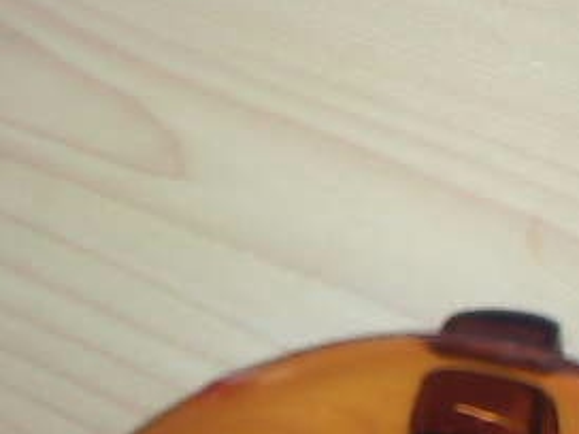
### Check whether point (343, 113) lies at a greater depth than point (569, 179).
Yes

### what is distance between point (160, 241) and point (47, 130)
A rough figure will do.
Around 5 cm

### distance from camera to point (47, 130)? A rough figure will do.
Around 23 cm

